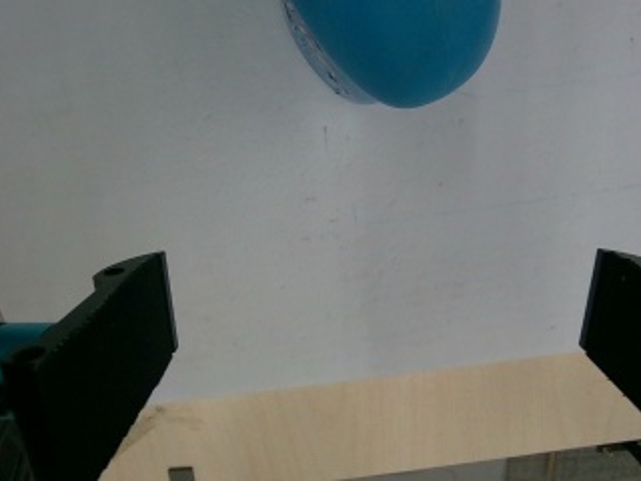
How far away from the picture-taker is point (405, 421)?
0.36 m

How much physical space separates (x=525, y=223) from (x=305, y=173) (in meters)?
0.15

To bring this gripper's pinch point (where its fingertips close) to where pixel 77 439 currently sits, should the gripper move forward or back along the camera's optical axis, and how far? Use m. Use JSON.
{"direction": "back", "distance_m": 0.046}

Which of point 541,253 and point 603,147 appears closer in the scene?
point 603,147

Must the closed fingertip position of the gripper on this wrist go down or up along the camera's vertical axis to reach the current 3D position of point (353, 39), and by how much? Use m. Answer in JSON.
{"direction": "up", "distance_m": 0.058}

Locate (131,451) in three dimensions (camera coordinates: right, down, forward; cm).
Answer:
(-15.9, 17.8, 36.9)

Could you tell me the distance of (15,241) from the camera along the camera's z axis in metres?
0.29

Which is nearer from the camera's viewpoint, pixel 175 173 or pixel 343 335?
pixel 175 173

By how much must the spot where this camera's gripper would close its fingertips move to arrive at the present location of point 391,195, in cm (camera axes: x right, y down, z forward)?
(3.5, -3.6, 17.0)

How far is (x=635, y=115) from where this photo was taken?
0.879 ft

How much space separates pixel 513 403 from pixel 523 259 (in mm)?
136

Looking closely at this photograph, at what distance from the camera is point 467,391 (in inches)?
13.77

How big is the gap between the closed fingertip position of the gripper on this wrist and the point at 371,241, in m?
0.18

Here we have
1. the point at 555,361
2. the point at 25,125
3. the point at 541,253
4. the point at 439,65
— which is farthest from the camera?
the point at 555,361

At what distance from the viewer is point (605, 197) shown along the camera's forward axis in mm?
286

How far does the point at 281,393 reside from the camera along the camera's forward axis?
0.35 m

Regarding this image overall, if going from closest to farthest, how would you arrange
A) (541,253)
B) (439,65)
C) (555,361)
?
1. (439,65)
2. (541,253)
3. (555,361)

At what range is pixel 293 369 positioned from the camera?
324 millimetres

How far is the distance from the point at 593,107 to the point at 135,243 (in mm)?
305

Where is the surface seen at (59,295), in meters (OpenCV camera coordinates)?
(-0.178, 0.037, 0.299)

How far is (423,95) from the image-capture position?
121 millimetres

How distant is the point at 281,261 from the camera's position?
29.5 cm

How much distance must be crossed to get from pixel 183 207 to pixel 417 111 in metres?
0.16

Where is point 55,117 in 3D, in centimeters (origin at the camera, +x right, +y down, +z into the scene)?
(-15.8, -7.4, 26.1)

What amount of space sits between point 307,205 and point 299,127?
0.162 feet

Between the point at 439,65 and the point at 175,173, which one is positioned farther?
the point at 175,173

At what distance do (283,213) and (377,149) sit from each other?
7.3 centimetres
